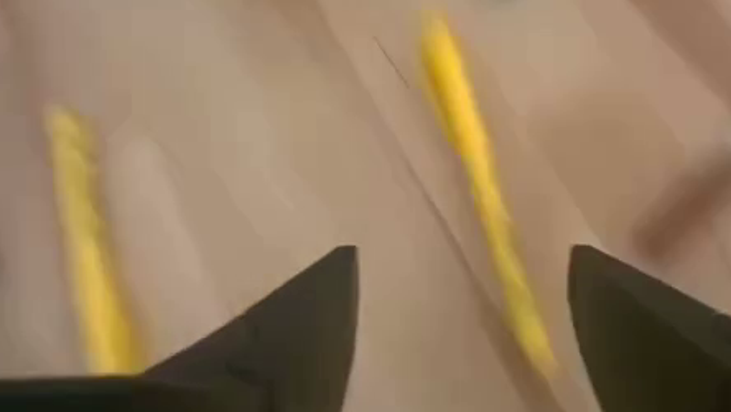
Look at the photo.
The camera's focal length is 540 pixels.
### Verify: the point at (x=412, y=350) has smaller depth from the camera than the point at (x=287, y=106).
yes

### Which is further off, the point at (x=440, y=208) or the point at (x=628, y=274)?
the point at (x=440, y=208)

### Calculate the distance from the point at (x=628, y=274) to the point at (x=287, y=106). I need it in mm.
about 169 mm

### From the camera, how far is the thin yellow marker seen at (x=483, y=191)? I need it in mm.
about 199 mm

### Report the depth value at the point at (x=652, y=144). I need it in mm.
about 194 mm

